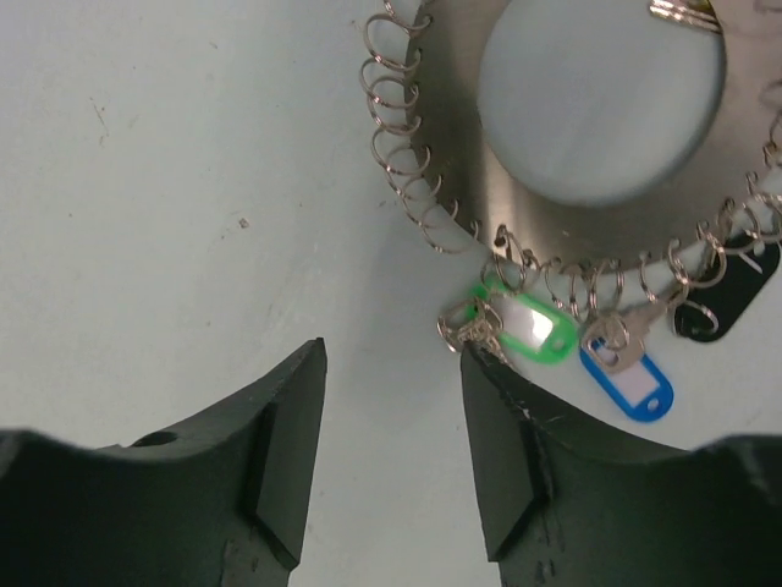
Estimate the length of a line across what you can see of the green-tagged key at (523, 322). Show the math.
True size ≈ 2.3 cm
Edge pixels: (510, 347), (535, 300)
Size in pixels = √((535 − 510)² + (347 − 300)²) = 53 px
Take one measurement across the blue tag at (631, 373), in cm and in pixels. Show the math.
True size ≈ 2.2 cm
Edge pixels: (609, 393), (649, 358)
Size in pixels = √((649 − 609)² + (393 − 358)²) = 53 px
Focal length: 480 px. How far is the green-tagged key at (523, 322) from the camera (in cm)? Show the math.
Distance = focal length × true size / size in pixels = 480 × 2.3 / 53 = 20.8 cm
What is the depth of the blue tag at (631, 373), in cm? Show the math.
Distance = focal length × true size / size in pixels = 480 × 2.2 / 53 = 19.9 cm
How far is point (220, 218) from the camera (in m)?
0.20
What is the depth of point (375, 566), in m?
0.23
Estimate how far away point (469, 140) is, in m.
0.18
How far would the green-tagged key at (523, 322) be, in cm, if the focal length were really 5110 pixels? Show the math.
Distance = focal length × true size / size in pixels = 5110 × 2.3 / 53 = 221.8 cm
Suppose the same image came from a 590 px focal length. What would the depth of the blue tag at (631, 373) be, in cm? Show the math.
Distance = focal length × true size / size in pixels = 590 × 2.2 / 53 = 24.5 cm
